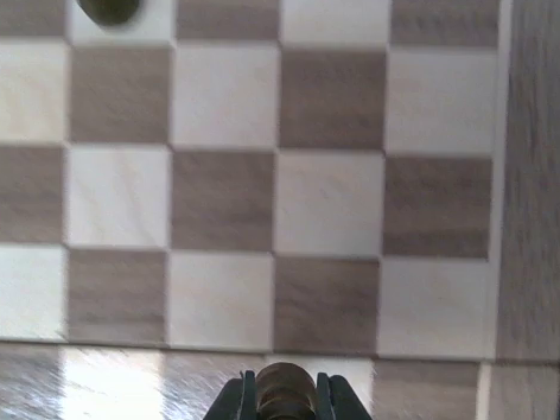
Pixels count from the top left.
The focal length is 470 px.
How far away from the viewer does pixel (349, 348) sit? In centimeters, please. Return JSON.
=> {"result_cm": 13.2}
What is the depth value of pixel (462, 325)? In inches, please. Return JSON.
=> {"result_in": 5.2}
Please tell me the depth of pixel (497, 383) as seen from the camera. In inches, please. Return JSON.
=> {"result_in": 5.2}
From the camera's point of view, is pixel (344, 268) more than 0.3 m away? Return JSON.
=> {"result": false}
